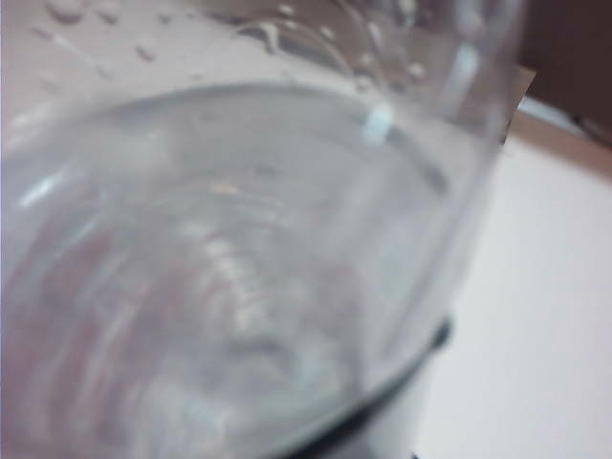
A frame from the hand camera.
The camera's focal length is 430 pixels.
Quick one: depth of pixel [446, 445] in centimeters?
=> 17.7 centimetres
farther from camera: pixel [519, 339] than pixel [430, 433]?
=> yes
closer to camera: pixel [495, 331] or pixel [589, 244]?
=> pixel [495, 331]
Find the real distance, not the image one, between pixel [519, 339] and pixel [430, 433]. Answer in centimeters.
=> 8.8 centimetres
